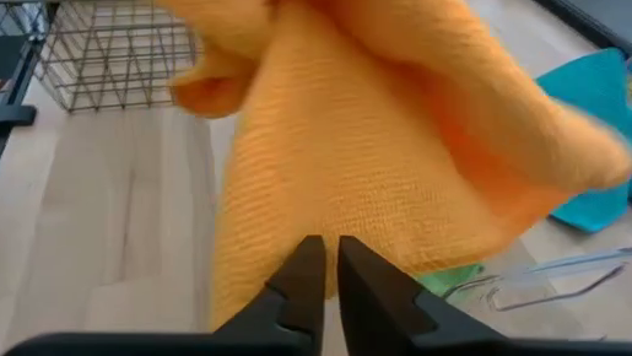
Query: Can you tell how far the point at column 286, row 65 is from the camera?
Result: Around 106 mm
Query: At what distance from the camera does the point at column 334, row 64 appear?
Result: Around 111 mm
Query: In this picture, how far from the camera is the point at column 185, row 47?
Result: Around 480 mm
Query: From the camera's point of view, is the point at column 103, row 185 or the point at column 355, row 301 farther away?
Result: The point at column 103, row 185
